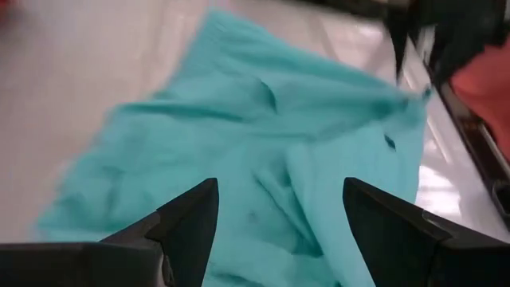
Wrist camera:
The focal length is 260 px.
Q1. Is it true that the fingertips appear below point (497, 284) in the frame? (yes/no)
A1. No

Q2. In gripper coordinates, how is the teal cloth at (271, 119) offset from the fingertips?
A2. 0.4 inches to the right, 1.4 inches down, 10.4 inches forward

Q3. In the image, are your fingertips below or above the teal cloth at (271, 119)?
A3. Below

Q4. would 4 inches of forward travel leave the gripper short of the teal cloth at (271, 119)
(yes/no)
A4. Yes

